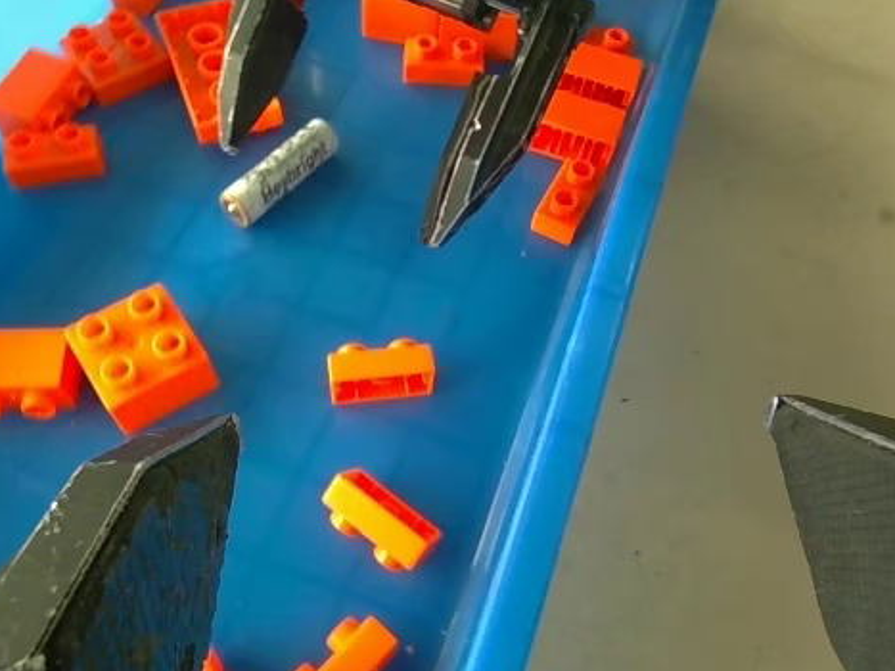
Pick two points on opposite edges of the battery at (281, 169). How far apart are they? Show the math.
True span ≈ 4.5 cm
Edge pixels: (230, 213), (331, 128)
Span in the image = √((331 - 230)² + (213 - 128)²) = 132 px
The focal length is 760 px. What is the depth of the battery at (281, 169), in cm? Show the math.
Depth = focal length · true span / span in the image = 760 · 4.5 / 132 = 25.9 cm
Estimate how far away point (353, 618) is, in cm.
19.3
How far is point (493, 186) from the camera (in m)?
0.208
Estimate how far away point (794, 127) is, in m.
0.297
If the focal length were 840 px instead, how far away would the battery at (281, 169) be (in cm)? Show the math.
Depth = focal length · true span / span in the image = 840 · 4.5 / 132 = 28.6 cm
